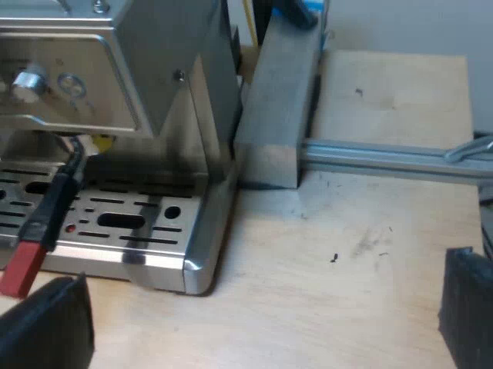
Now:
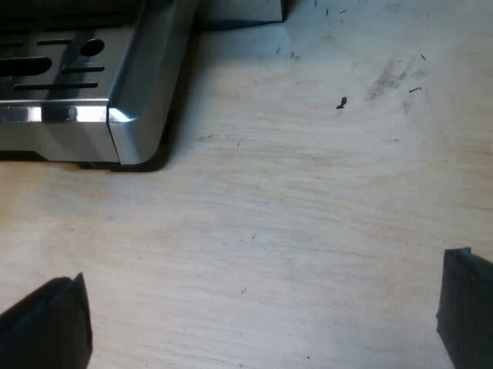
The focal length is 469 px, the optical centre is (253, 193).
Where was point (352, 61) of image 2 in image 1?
[343, 226]
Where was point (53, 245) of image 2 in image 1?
[137, 347]
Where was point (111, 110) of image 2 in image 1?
[186, 261]
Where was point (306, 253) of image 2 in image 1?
out of view
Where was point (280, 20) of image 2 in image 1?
[295, 187]
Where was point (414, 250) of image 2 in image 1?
out of view
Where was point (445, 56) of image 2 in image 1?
[405, 230]
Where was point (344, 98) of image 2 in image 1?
[336, 254]
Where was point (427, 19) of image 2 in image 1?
[396, 199]
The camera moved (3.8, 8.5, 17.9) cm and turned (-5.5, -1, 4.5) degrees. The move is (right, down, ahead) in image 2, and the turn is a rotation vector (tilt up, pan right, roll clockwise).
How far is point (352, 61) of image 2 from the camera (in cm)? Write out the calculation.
Match in image 1: (343, 226)
Lens distortion: small
Without the rotation = (343, 226) rotated by (5.5, 1, -4.5) degrees = (352, 174)
Shift in y = 174 - 61 = 113 px
Pixels from centre = 174 - 193 = -19 px
Depth = (focal length * move down - pixels from centre * move ahead) / shift = (469 * 8.5 - (-19) * 17.9) / 113 = (3986.5 - (-340.1)) / 113 = 4326.6 / 113 = 38.3 cm
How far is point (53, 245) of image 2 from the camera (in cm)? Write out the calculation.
Match in image 1: (137, 347)
Lens distortion: small
Without the rotation = (137, 347) rotated by (5.5, 1, -4.5) degrees = (159, 306)
Shift in x = 159 - 53 = 106 px
Pixels from centre = 159 - 253 = -94 px
Depth = (focal length * move right - pixels from centre * move ahead) / shift = (469 * 3.8 - (-94) * 17.9) / 106 = (1782.2 - (-1682.6)) / 106 = 3464.8 / 106 = 32.7 cm
